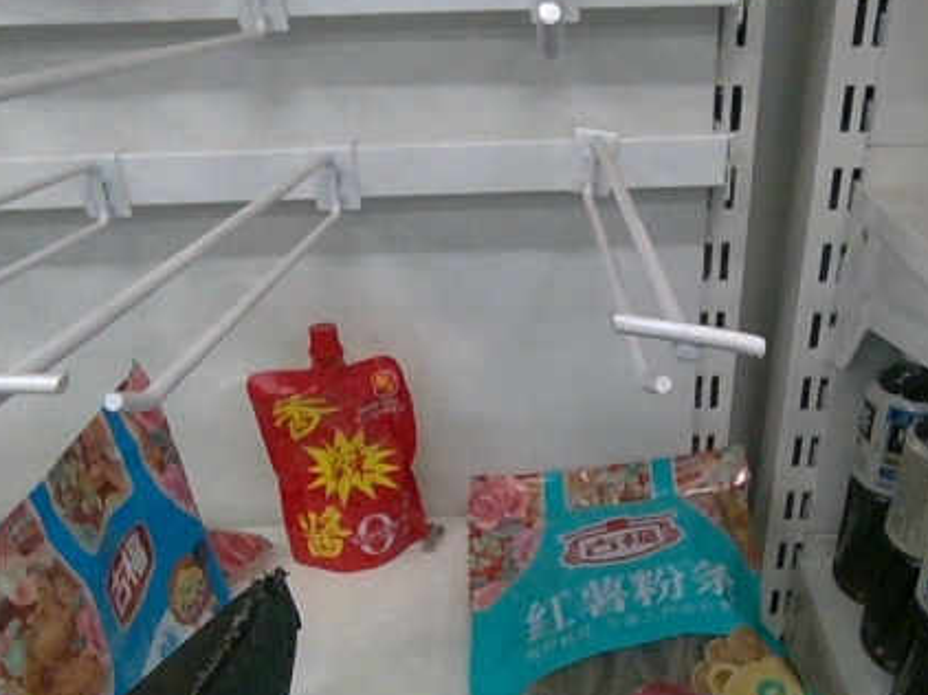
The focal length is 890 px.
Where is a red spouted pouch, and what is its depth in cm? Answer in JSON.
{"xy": [337, 421], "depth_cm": 55.8}
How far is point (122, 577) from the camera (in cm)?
34.9
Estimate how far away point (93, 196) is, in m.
0.500
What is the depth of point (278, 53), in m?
0.483
